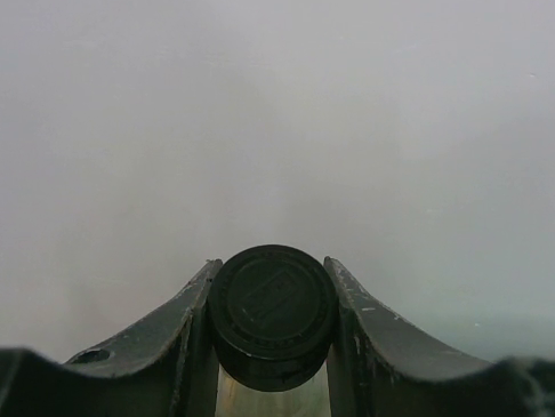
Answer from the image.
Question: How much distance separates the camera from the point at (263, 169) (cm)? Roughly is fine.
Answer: About 37 cm

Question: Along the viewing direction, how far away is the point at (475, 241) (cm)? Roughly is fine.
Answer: About 40 cm

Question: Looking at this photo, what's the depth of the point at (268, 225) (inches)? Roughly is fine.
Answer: About 16 in

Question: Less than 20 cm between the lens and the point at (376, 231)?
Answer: No

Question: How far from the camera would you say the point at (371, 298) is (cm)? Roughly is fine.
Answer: About 11 cm

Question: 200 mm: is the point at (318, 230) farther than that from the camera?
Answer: Yes

